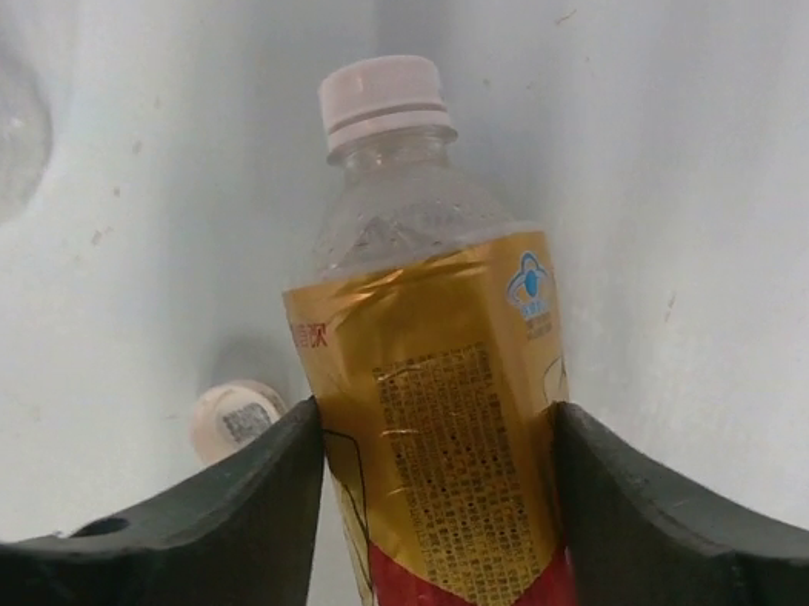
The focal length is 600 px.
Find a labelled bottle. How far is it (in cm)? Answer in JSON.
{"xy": [425, 323], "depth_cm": 12.1}
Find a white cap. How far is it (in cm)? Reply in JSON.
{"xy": [389, 93], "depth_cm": 13.4}
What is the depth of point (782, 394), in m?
0.188
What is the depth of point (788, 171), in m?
0.176
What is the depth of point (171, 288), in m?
0.190
